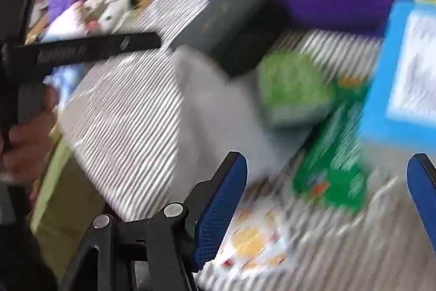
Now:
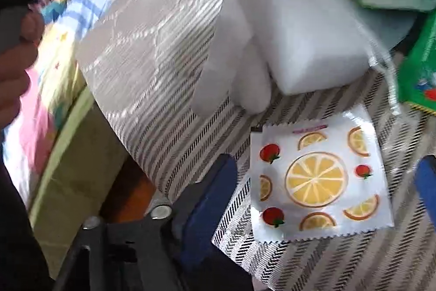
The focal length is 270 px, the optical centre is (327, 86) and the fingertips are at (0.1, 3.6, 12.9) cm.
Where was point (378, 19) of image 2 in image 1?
[281, 134]
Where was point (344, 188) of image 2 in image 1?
[264, 248]
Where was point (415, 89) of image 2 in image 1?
[304, 188]
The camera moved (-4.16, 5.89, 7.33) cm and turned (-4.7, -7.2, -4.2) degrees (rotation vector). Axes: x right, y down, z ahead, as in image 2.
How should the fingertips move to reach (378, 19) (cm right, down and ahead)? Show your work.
In image 1: (281, 134)
Lens distortion: small
Corrected for the turn = (281, 134) rotated by (4.7, 7.2, 4.2) degrees = (313, 109)
Disparity in y = 109 - 19 = 90 px
Pixels from centre = 109 - 86 = 23 px
Depth = (focal length · move down - pixels from centre · move ahead) / disparity = (270 · 5.89 - 23 · 7.33) / 90 = (1590.3 - 168.59) / 90 = 1421.71 / 90 = 15.8 cm
Right of the camera ≈ 3.1 cm
Down from the camera ≈ -4.1 cm
From the fingertips = (right, down, depth) - fingertips = (3.1, -4.1, 15.8) - (0.1, 3.6, 12.9) = (3.0, -7.7, 2.9) cm
Is that point where the fingertips would close? no
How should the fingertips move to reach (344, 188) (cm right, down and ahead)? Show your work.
In image 1: (264, 248)
Lens distortion: too large to triangulate
Depth ≈ 12.0 cm
Right of the camera ≈ 0.8 cm
Down from the camera ≈ 4.8 cm
From the fingertips = (right, down, depth) - fingertips = (0.8, 4.8, 12.0) - (0.1, 3.6, 12.9) = (0.7, 1.2, -0.9) cm
Is that point where the fingertips would close? yes
